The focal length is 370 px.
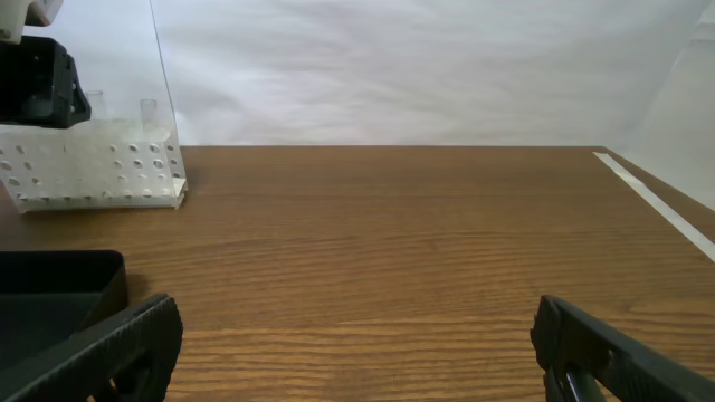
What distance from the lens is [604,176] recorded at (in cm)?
59.2

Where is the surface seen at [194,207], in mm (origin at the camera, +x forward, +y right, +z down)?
(453, -203, 3)

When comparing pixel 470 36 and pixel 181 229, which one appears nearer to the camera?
pixel 181 229

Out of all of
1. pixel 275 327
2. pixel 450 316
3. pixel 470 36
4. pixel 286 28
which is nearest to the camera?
pixel 275 327

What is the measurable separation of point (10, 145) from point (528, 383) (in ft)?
1.810

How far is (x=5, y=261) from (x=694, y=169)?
108.4cm

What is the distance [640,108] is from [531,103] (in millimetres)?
221

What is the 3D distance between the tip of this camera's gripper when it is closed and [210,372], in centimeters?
22.3

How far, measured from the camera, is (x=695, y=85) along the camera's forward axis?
25.50 inches

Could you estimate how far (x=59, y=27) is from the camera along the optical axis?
1.621 ft

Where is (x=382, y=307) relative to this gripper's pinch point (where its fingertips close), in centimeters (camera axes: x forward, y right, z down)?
(23.3, 2.2, 6.4)

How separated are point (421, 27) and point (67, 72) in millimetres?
446

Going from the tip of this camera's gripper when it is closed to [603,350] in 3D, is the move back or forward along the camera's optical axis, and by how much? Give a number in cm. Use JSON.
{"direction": "back", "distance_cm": 2.9}

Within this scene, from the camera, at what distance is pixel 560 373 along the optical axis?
0.272ft

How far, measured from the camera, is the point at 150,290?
0.331 metres

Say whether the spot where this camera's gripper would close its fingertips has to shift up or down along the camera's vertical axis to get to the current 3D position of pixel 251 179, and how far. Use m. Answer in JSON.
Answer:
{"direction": "up", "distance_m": 0.066}

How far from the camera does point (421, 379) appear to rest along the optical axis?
10.71 inches

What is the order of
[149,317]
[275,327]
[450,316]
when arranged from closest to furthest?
[149,317] → [275,327] → [450,316]

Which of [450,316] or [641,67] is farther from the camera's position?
[641,67]

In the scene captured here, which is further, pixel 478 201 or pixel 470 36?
pixel 470 36

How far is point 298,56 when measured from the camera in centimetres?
55.0

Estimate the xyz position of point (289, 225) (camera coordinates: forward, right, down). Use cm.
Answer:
(43.1, -8.0, 2.4)

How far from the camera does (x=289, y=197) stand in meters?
0.485

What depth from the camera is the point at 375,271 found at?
1.217 feet

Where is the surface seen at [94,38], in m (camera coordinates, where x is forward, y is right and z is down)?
(0.506, -0.369, -0.234)

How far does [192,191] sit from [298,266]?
0.211 metres

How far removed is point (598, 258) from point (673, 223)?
16.7 cm
